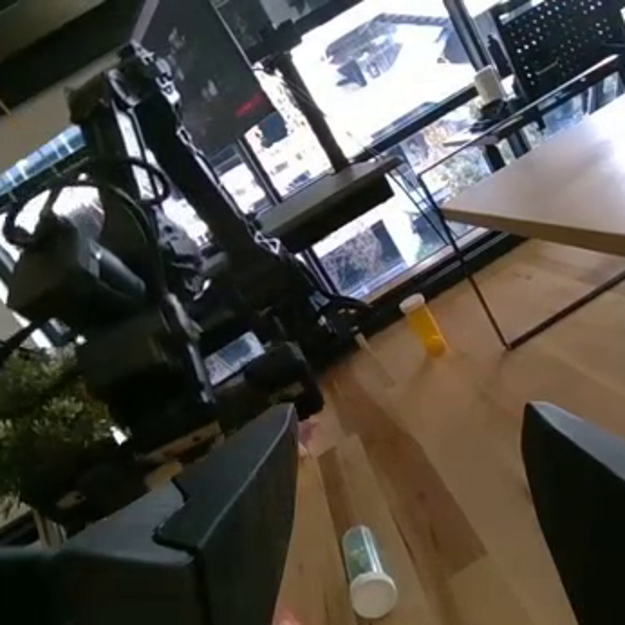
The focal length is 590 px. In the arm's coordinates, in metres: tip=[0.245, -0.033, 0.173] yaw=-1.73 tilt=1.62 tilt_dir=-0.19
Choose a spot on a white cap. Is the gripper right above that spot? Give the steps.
White cap: pixel (374, 587)
Where the gripper would land: below the picture
Error right in the picture ≈ -0.095 m
Error up in the picture ≈ 0.175 m
Picture right, in the arm's axes = (cos(yaw), sin(yaw)) = (cos(-1.73), sin(-1.73)) = (-0.159, -0.987)
Picture up, in the arm's axes = (-sin(yaw), cos(yaw)) = (0.987, -0.159)
Move = error right · picture right + error up · picture up = -0.095 · (-0.159, -0.987) + 0.175 · (0.987, -0.159) = (0.188, 0.066) m
Goal = tip + move = (0.245, -0.033) + (0.188, 0.066) = (0.433, 0.033) m
Length of the move = √(0.188² + 0.066²) = 0.199 m
Lined up (within 0.02 m)? 0.199 ≥ 0.02, so no
